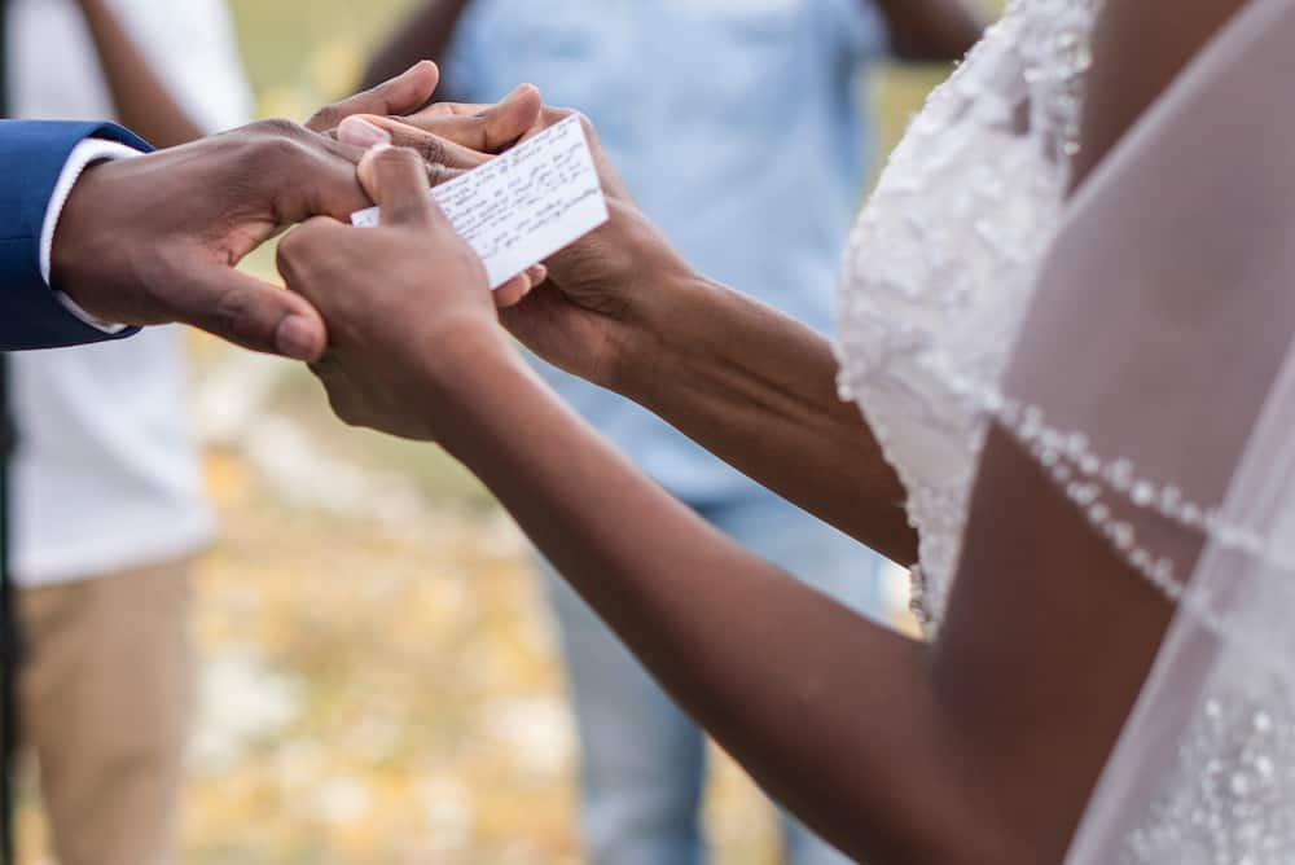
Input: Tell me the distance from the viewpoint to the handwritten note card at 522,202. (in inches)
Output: 43.6 in
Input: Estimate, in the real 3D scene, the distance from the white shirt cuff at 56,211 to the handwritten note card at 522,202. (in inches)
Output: 8.3 in
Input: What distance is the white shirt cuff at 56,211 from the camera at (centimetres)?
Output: 114.6 cm
